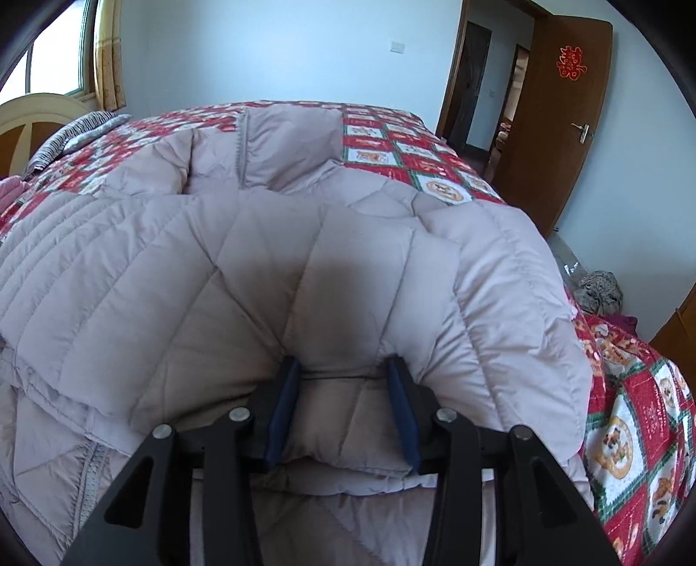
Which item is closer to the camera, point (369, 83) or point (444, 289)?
point (444, 289)

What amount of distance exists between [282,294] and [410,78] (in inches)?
86.47

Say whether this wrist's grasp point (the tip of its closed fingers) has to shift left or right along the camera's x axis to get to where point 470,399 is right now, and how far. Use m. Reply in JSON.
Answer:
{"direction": "right", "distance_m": 0.053}

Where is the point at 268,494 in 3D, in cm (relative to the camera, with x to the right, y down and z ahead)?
(-2.7, 7.4, 7.8)

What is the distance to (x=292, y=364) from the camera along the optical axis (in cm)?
10.0

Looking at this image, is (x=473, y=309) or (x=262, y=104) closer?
(x=473, y=309)

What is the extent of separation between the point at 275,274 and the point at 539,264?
15.2 cm

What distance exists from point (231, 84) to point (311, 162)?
6.886 ft

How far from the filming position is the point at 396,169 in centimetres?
34.6

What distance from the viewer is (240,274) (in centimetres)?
11.2

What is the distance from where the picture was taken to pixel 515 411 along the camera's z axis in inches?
3.53

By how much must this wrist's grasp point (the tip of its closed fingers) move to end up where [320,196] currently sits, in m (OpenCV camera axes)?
(-0.018, -0.121, 0.083)

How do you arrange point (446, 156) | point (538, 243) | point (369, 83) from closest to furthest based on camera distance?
point (538, 243), point (446, 156), point (369, 83)

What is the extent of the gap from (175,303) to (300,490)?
9.0 cm

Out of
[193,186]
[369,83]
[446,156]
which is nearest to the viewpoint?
[193,186]

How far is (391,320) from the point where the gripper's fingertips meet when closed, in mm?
37

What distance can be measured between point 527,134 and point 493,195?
2.272 m

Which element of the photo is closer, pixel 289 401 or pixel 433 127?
pixel 289 401

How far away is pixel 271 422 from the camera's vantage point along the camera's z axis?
0.230ft

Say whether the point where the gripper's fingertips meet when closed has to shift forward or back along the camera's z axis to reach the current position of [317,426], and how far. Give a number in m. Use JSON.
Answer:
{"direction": "back", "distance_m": 0.037}

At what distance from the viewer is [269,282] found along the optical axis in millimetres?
113

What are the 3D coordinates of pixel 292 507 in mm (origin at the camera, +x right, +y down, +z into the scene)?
(-18, 78, 76)

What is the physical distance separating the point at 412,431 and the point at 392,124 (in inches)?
29.22

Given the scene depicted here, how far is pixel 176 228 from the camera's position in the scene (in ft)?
0.389

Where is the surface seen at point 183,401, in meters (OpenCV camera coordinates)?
(-0.057, 0.038, 0.079)

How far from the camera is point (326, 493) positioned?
8.2cm

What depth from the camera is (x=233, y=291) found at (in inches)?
4.29
